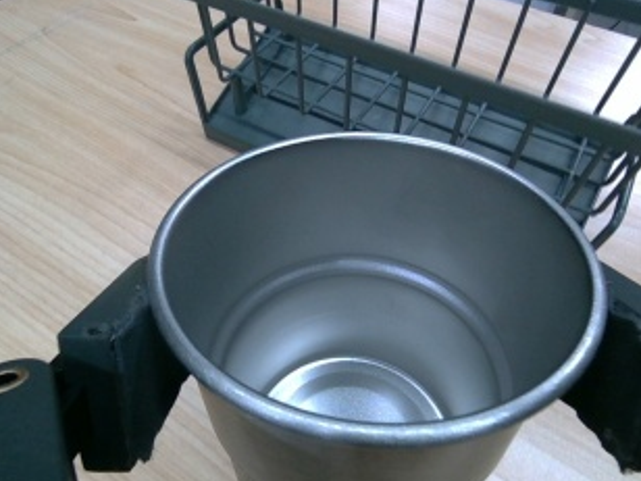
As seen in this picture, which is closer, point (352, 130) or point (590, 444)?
point (590, 444)

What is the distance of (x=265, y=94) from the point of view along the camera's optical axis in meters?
0.28

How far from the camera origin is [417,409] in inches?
4.59

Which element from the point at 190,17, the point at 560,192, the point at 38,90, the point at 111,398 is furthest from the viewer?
the point at 190,17

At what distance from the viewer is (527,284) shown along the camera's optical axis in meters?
0.09

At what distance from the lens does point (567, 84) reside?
0.33 meters

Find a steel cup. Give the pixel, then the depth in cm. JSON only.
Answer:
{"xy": [373, 327], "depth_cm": 12.5}

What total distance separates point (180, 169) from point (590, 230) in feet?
0.81

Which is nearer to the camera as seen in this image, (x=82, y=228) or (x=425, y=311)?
(x=425, y=311)

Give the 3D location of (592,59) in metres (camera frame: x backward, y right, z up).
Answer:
(-0.345, 0.209, 0.140)

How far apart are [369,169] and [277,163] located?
20mm

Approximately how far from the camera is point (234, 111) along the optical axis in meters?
0.29

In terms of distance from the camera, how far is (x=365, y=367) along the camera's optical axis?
0.420 feet

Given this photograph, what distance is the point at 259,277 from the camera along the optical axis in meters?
0.10

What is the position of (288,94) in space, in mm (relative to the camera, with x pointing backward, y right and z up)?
(-270, -19, 87)

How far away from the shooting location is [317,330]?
125mm

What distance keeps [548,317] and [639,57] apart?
370 millimetres

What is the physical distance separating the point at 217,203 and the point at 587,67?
0.36 metres
